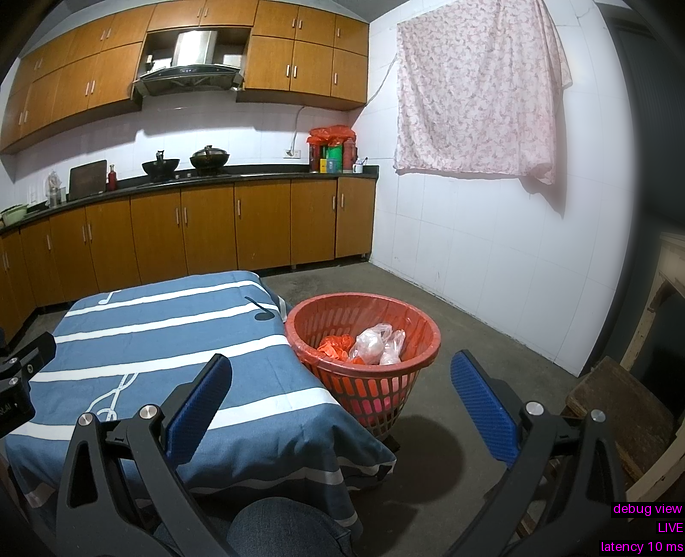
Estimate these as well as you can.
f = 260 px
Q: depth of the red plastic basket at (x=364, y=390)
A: Roughly 14.9 inches.
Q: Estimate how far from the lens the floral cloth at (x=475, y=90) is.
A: 43.3 inches or so.
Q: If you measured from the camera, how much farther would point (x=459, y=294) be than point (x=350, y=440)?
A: It's 50.9 inches deeper.
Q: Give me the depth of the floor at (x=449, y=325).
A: Approximately 55.4 inches.
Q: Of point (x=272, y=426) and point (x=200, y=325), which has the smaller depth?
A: Point (x=272, y=426) is nearer.
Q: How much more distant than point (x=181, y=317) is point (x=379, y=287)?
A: 57.0 inches.
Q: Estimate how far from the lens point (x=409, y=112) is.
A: Roughly 63.4 inches from the viewpoint.
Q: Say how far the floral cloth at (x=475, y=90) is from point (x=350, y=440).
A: Somewhere around 67.5 inches.
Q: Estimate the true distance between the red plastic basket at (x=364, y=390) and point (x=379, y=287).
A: 60.6 inches
